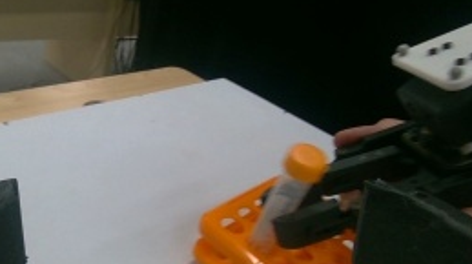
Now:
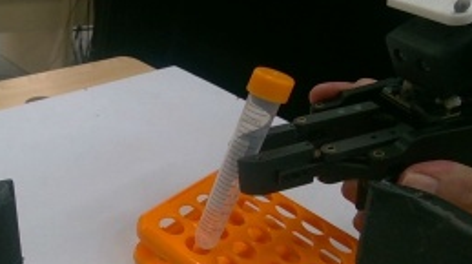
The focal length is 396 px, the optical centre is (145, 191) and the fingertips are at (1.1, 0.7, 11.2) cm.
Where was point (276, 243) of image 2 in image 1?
[331, 248]
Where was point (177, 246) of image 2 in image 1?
[238, 244]
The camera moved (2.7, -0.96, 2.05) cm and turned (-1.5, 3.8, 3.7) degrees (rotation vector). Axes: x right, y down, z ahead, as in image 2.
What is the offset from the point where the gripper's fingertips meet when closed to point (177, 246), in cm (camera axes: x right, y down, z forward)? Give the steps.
Same point in image 1: (238, 244)
Lens distortion: small
Corrected for the turn = (238, 244) rotated by (1.5, -3.8, -3.7) degrees = (213, 228)
Disparity in x = 213 − 177 = 36 px
Pixels from centre = 213 − 145 = 68 px
Depth = (focal length × move right − pixels from centre × move ahead) / disparity = (396 × 2.7 − 68 × 2.05) / 36 = (1069.2 − 139.4) / 36 = 929.8 / 36 = 25.8 cm
Right of the camera = (x − centre x) × depth / focal length = (177 − 145) × 25.8 / 396 = 2.1 cm
Down from the camera = (y − centre y) × depth / focal length = (246 − 191) × 25.8 / 396 = 3.6 cm
From the fingertips = (right, down, depth) − fingertips = (2.1, 3.6, 25.8) − (1.1, 0.7, 11.2) = (1.0, 2.9, 14.6) cm
Between the fingers? no
